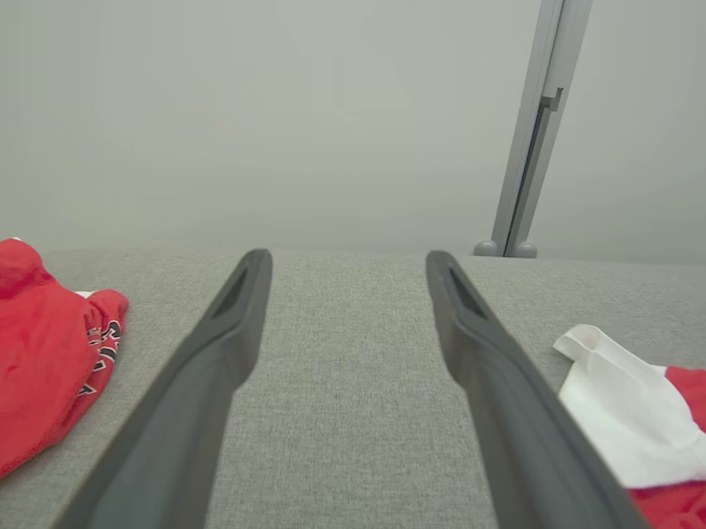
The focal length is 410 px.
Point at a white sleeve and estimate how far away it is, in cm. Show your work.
Position in the image: (626, 411)
Opposite edges: (572, 328), (683, 481)
Span in pixels = sqrt((683 - 572)^2 + (481 - 328)^2) = 189 px
Physical span: about 10.4 cm
Distance = focal length * physical span / span in pixels = 410 * 10.4 / 189 = 22.6 cm
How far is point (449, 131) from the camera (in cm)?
63.0
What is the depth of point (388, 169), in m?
0.661
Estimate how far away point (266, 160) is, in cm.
65.8
